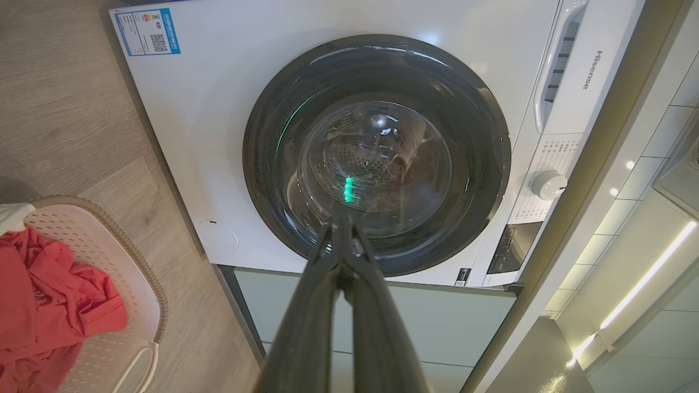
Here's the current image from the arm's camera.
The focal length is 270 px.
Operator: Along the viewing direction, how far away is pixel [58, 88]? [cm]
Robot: 39.1 centimetres
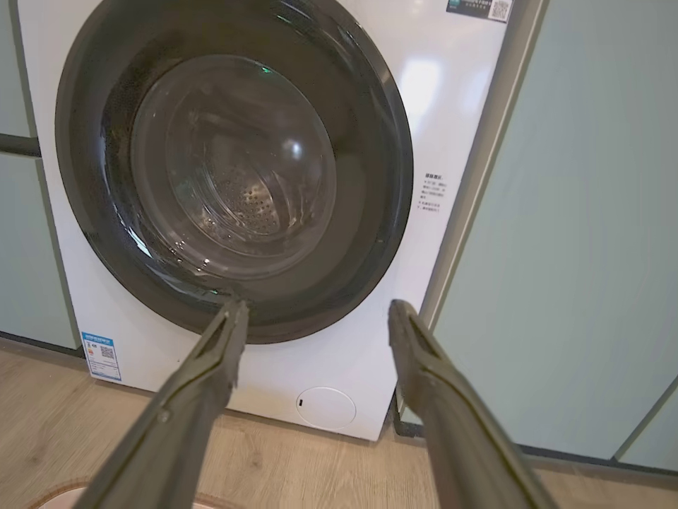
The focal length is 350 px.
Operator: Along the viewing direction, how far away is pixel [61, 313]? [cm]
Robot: 63.1 centimetres
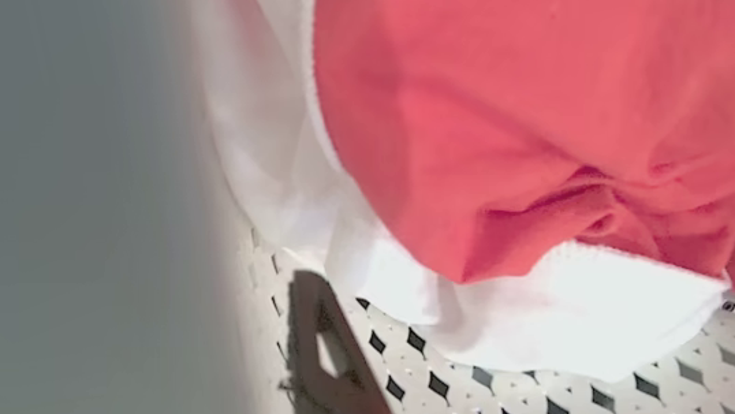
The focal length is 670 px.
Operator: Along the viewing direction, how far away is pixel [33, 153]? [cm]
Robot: 37.6 centimetres
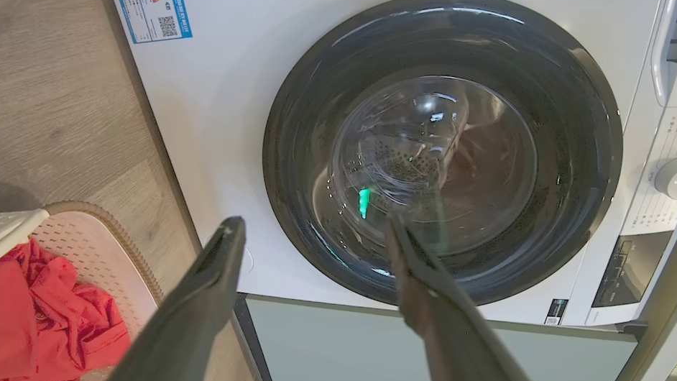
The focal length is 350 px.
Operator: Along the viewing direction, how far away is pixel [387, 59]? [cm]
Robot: 44.6 centimetres
